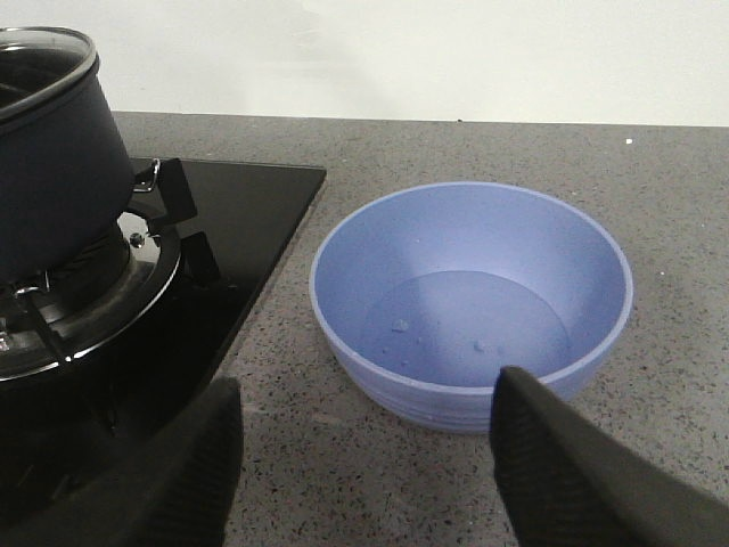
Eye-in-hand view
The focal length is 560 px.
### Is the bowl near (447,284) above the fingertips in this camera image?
Yes.

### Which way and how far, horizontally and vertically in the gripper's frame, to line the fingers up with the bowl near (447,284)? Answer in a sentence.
The alignment correction needed for the bowl near (447,284) in the tool frame is 5.0cm right and 6.0cm down.

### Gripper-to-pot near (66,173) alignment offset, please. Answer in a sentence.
You point straight at the pot near (66,173) after moving 15.7cm left and 1.0cm up.

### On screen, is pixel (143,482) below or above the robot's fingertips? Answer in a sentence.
In the picture, pixel (143,482) is below the robot's fingertips.

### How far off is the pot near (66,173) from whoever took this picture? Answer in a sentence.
Judging by eye, the pot near (66,173) is 29.6cm from the camera.

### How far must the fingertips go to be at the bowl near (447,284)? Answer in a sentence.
From the fingertips, the distance to the bowl near (447,284) comes to 22.5cm.

